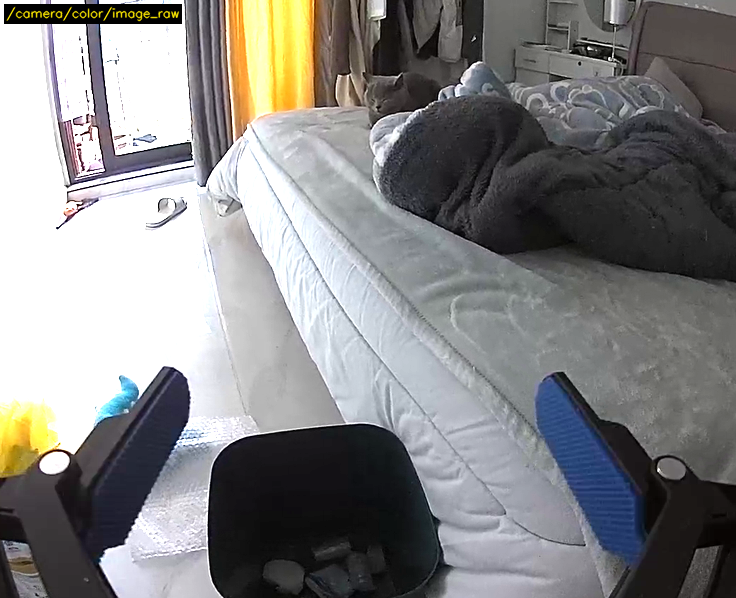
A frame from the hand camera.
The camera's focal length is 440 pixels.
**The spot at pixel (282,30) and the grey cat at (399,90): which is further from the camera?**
spot at pixel (282,30)

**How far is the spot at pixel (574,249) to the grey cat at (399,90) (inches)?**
25.8

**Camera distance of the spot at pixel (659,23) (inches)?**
60.3

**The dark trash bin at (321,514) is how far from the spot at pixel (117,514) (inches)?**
22.3

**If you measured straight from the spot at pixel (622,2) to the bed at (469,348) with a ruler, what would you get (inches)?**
94.6

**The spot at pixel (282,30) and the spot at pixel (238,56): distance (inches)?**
9.7

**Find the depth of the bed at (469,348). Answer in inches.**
15.0

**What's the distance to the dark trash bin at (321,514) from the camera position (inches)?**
22.4

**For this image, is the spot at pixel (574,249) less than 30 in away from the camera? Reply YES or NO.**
YES

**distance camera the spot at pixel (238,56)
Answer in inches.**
65.3

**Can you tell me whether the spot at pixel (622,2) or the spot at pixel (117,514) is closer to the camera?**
spot at pixel (117,514)

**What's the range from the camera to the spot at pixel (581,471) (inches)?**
3.4

